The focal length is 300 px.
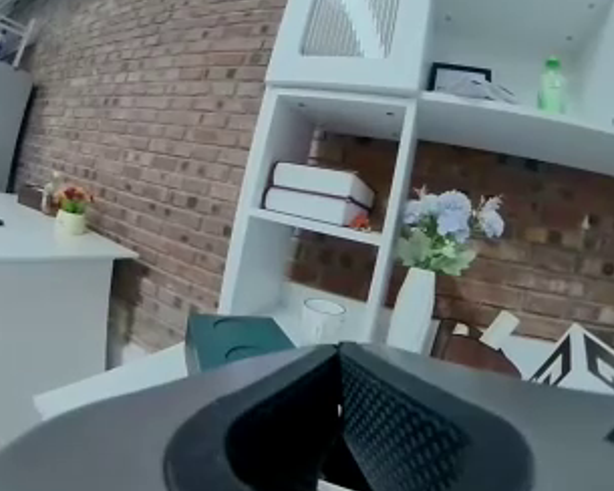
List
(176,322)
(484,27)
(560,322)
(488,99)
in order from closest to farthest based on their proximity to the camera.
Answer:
(488,99), (484,27), (560,322), (176,322)

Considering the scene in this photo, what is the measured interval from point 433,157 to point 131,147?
1.14m

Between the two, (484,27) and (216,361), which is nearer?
(216,361)

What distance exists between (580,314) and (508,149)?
0.47 meters

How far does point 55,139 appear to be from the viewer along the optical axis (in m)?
1.38

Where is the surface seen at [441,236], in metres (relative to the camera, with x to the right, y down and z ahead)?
(0.225, -0.011, 0.480)

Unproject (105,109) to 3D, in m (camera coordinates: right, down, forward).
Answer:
(-0.955, -0.600, 1.199)

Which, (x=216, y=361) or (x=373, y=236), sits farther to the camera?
(x=373, y=236)

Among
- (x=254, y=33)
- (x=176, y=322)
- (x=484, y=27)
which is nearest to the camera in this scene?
(x=484, y=27)

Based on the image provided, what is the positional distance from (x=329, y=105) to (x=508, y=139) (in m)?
0.38

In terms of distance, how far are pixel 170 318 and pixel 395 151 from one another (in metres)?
0.95

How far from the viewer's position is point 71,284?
0.85 metres

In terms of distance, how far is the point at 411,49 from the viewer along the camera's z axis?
430mm

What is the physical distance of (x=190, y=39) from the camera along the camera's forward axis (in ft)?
3.32

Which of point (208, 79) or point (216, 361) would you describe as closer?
point (216, 361)

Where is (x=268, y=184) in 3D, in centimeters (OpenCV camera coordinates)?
(-7.8, -12.3, 60.1)

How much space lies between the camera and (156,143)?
1.07m

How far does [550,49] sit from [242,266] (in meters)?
0.92

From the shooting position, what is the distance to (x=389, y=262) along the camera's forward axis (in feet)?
1.69

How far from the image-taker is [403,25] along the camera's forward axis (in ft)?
1.42

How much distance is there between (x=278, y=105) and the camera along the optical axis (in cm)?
55.7

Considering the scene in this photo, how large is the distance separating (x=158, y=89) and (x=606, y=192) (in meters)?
1.56

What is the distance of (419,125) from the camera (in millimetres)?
586
